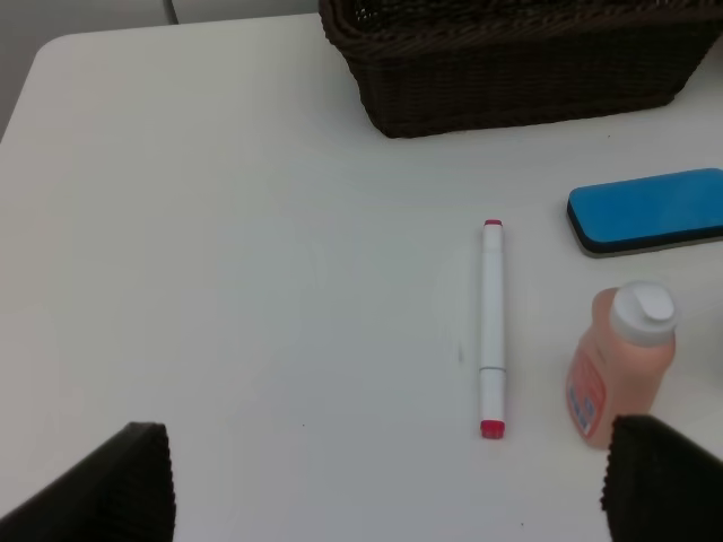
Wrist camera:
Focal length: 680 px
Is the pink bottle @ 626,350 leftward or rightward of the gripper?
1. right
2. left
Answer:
1. right
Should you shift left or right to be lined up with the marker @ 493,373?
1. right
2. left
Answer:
1. right
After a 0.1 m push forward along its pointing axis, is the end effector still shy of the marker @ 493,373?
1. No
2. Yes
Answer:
2. Yes
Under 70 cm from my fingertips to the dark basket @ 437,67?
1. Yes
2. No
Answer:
1. Yes
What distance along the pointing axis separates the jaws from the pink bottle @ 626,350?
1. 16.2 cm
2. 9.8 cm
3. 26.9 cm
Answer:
1. 16.2 cm
